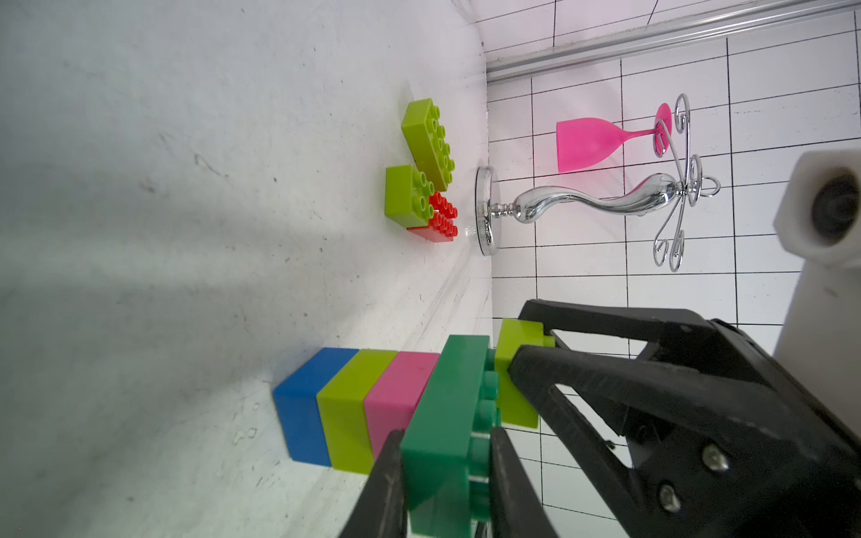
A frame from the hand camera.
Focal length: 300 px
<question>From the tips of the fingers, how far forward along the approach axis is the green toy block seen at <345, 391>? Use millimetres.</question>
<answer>The green toy block seen at <345, 391> is 18 mm ahead.</answer>
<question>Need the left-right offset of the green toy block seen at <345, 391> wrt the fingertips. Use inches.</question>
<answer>My estimate is 1.4 in left.</answer>
